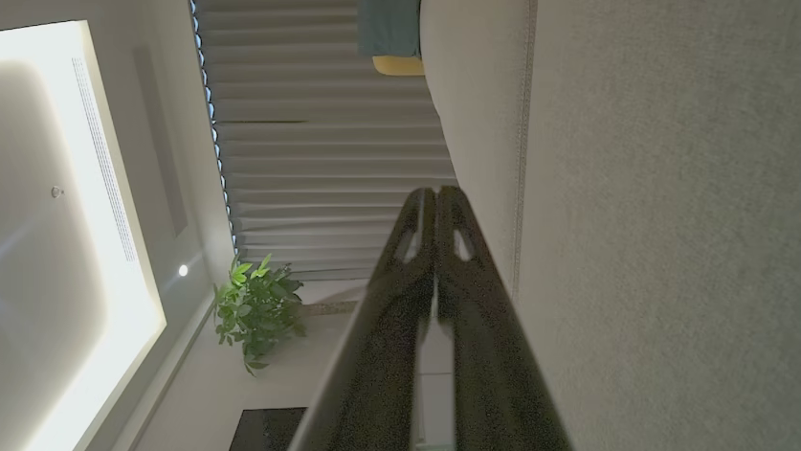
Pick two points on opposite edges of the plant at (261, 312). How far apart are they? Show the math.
True size ≈ 61.7 cm
Edges: (231, 277), (284, 339)
Size in pixels = sqrt((284 - 231)^2 + (339 - 277)^2) = 82 px
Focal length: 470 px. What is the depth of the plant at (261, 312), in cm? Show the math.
Distance = focal length * true size / size in pixels = 470 * 61.7 / 82 = 353.6 cm
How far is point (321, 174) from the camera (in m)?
4.10
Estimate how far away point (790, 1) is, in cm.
13.4
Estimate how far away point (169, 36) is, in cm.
351.0
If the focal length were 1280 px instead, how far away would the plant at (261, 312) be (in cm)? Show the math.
Distance = focal length * true size / size in pixels = 1280 * 61.7 / 82 = 963.1 cm
